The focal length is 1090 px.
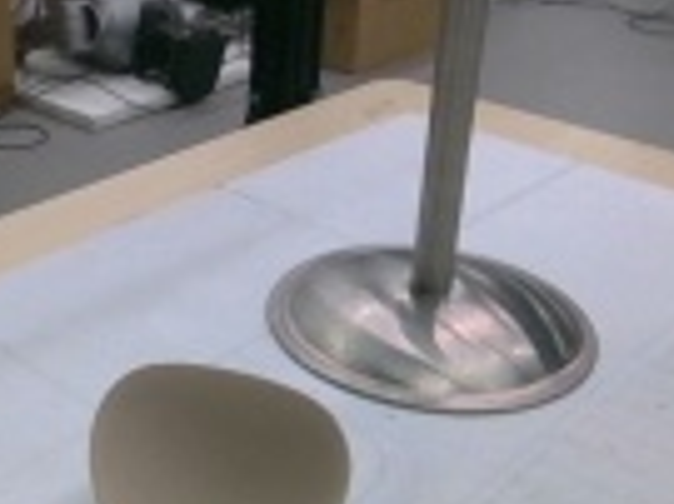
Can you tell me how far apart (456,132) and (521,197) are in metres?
0.20

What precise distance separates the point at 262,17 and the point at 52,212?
3.531 feet

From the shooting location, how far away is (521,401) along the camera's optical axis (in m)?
0.47

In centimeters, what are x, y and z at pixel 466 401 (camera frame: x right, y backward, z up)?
(5.1, -46.3, -6.1)

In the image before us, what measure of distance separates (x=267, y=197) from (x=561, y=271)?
170mm

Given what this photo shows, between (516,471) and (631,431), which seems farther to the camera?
(631,431)

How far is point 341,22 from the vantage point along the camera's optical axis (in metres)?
2.90

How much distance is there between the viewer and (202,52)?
2.61 meters

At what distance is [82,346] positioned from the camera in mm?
479

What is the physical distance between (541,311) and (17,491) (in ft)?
0.87

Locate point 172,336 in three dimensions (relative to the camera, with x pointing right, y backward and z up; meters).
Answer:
(-0.076, -0.492, -0.039)

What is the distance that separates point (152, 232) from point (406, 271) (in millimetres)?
140

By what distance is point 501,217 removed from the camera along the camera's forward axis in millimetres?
643

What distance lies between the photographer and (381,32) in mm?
2990

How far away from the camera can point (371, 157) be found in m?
0.71

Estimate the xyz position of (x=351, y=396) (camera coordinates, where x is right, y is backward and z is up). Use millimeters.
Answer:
(4, -464, -60)

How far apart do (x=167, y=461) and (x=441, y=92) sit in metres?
0.20

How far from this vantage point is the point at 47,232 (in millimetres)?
601

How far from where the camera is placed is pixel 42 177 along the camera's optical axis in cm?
218.7
